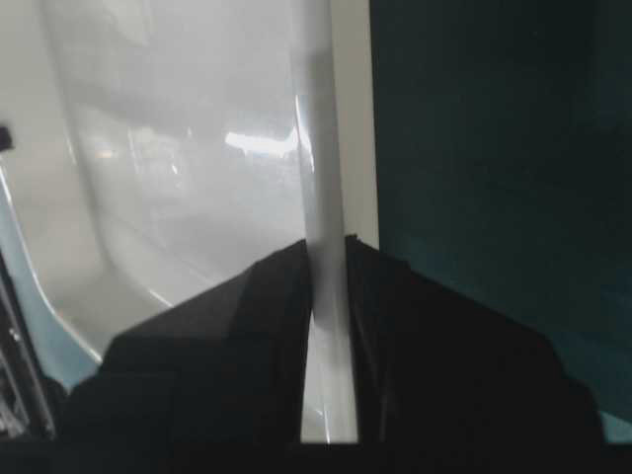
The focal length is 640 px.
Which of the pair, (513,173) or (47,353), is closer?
(513,173)

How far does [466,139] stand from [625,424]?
2.87 inches

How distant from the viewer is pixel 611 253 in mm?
130

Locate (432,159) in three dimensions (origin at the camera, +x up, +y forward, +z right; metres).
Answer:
(0.022, 0.159, 0.030)

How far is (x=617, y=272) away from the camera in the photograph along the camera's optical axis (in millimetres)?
131

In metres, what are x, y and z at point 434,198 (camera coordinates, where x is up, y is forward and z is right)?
(0.012, 0.163, 0.031)

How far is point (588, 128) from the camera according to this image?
12.5 centimetres

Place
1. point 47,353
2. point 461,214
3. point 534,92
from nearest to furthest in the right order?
point 534,92, point 461,214, point 47,353

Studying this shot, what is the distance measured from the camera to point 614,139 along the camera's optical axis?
12.1cm

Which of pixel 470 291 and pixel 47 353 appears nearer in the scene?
pixel 470 291

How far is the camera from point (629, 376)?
0.449ft

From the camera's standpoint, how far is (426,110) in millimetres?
155

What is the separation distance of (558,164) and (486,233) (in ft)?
0.088

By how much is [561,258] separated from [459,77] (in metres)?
0.046

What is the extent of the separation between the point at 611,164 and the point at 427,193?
0.050 metres

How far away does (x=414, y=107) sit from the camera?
0.158m

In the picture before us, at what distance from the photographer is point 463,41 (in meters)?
0.141

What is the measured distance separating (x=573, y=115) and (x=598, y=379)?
0.196ft

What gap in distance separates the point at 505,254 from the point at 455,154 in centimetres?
2.6

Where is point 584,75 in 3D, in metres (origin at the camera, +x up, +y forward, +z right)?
(0.032, 0.121, 0.052)

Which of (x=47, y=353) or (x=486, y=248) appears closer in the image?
(x=486, y=248)

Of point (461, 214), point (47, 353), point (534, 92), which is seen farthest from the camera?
point (47, 353)

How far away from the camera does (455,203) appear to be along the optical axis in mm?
158
